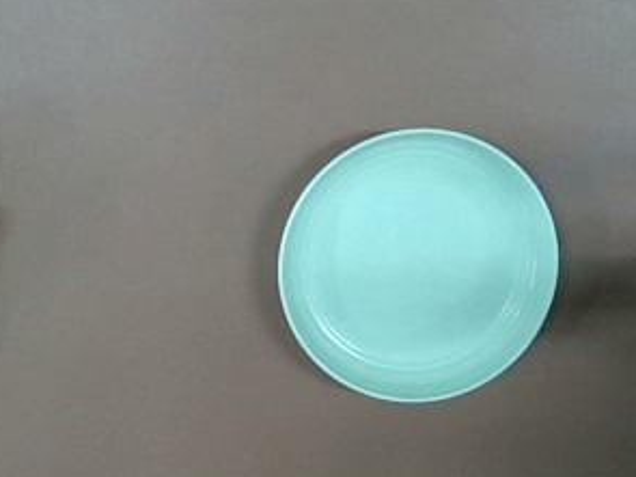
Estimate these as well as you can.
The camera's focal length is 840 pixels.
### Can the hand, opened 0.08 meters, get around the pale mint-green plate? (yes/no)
no

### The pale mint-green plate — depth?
approximately 0.606 meters

